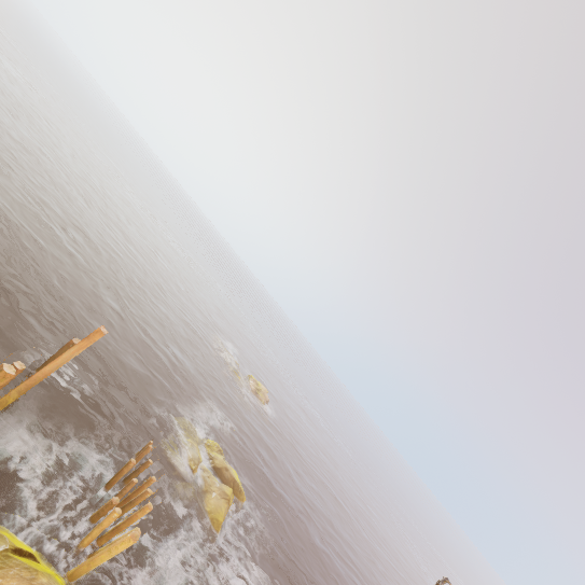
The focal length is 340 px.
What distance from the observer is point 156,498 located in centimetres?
1748

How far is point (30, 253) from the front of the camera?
2324 cm

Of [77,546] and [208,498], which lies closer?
[77,546]

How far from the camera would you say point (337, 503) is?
46613mm

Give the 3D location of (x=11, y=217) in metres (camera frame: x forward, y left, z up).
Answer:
(24.41, 20.15, 5.40)

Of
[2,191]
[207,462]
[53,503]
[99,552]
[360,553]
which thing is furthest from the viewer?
[360,553]

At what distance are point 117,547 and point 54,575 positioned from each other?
5.78ft

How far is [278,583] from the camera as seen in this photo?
21.6 meters

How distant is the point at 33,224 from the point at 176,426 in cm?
1928

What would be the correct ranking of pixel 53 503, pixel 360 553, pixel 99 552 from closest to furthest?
1. pixel 99 552
2. pixel 53 503
3. pixel 360 553

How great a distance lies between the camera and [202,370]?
36.9 meters

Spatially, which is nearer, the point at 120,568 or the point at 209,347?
the point at 120,568

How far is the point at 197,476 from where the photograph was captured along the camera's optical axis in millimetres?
20203

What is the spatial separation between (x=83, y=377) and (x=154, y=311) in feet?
59.7

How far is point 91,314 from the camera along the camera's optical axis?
24.7 metres

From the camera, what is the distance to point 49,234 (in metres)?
27.7

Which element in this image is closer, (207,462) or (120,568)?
(120,568)

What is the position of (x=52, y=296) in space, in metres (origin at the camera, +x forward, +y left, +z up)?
(21.89, 15.37, -0.26)

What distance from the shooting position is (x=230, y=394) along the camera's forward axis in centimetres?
3926

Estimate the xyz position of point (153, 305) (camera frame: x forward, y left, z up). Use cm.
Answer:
(3796, 1541, -140)

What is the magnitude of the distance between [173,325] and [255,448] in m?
16.0

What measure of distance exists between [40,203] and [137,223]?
32272mm

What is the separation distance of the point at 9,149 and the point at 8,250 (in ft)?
63.3
